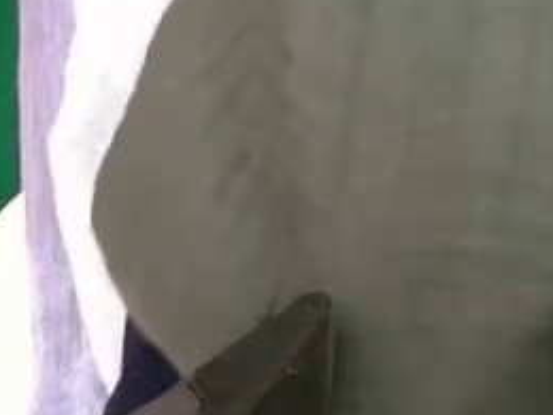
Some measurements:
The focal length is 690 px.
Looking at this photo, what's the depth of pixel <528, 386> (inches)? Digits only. 4.1
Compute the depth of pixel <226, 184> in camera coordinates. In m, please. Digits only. 0.128
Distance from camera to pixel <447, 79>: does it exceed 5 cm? yes
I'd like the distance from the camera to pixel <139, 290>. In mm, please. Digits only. 128
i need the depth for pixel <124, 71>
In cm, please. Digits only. 17.1
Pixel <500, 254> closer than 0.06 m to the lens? no
